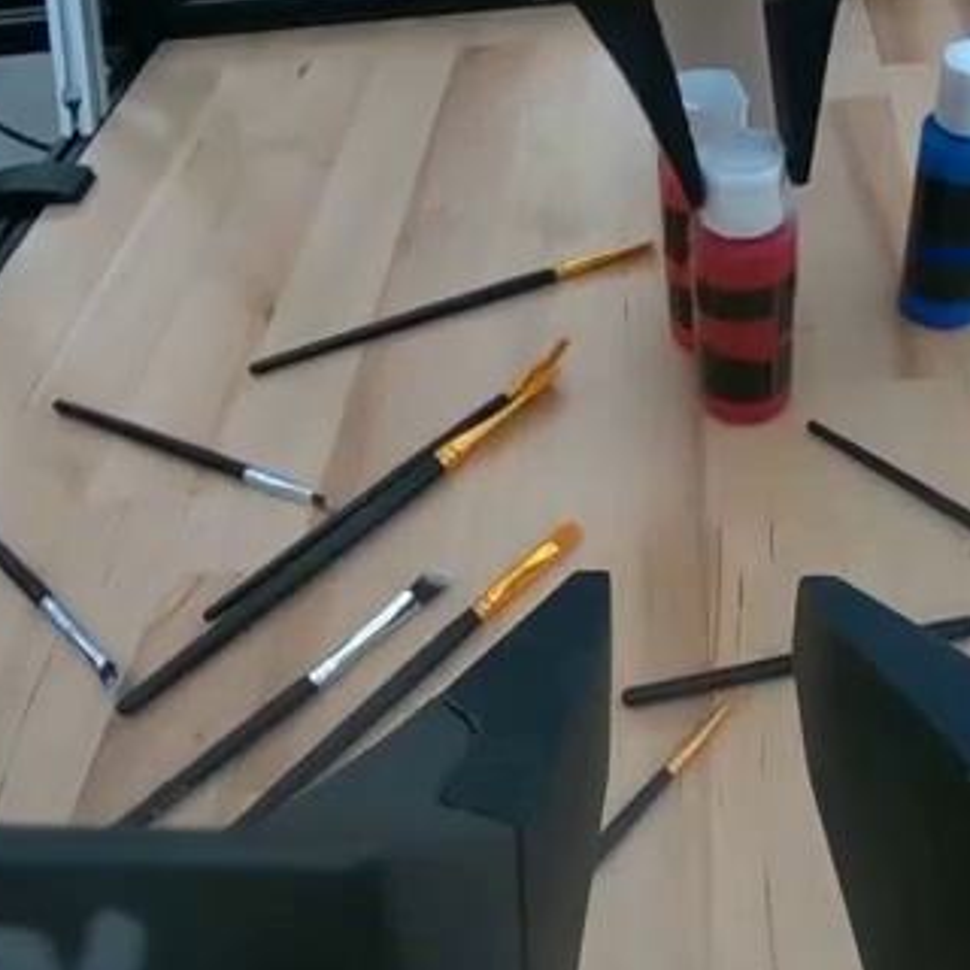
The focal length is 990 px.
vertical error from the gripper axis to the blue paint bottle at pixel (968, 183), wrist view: Up: 43 mm
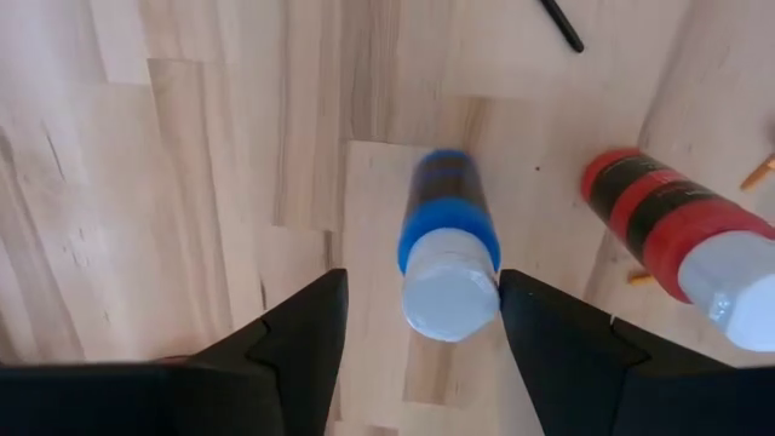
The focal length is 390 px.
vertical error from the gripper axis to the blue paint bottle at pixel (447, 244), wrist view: Up: 12 mm
